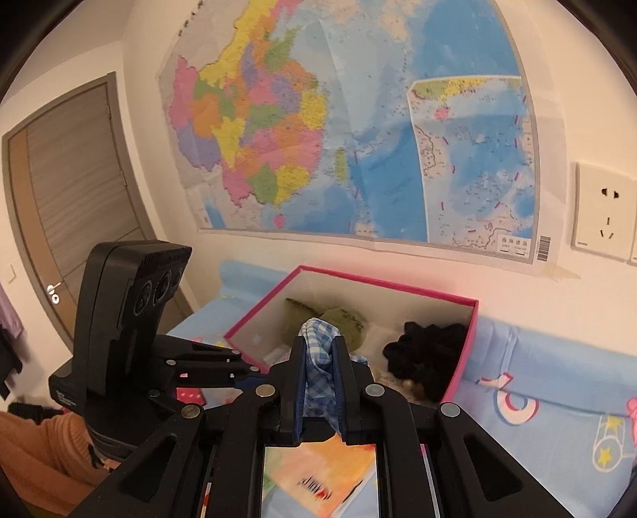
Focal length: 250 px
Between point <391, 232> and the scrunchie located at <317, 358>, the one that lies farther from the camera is point <391, 232>.
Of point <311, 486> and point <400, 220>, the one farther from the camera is point <400, 220>.
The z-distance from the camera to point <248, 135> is 15 in.
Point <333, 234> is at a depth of 15 in.
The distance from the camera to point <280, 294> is 15 in.
